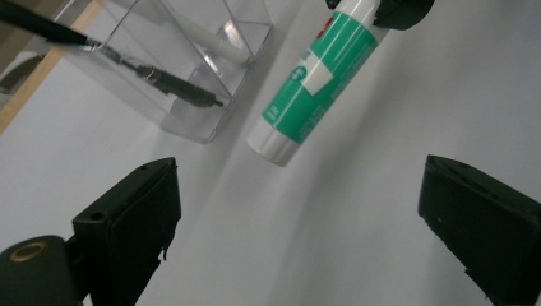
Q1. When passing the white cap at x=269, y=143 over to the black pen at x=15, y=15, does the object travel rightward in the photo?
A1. no

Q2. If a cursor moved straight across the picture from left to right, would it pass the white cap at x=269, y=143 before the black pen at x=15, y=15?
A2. no

